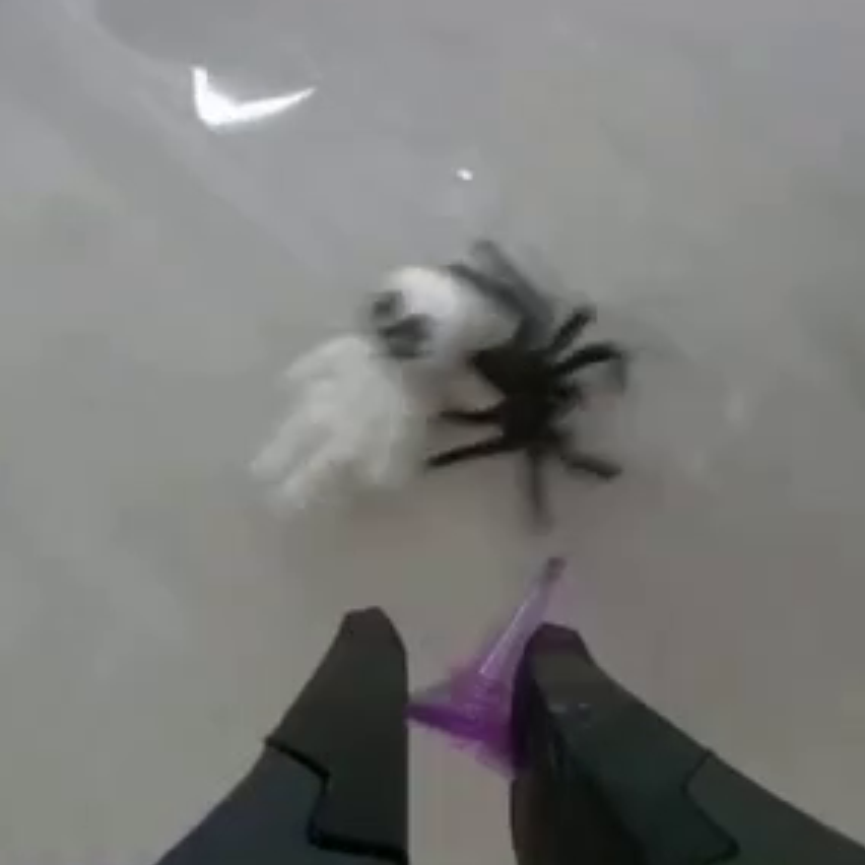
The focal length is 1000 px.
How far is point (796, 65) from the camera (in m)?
0.103
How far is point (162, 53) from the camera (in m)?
0.139
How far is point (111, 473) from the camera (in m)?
0.152
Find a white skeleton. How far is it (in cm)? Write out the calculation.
Pixel: (373, 379)
Endpoints: (293, 506), (452, 275)
Span in the image = sqrt((452 - 293)^2 + (506 - 275)^2) = 280 px
Physical span ≈ 3.5 cm
Depth = focal length * physical span / span in the image = 1000 * 3.5 / 280 = 12.5 cm
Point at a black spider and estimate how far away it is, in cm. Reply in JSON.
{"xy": [528, 367], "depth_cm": 11.6}
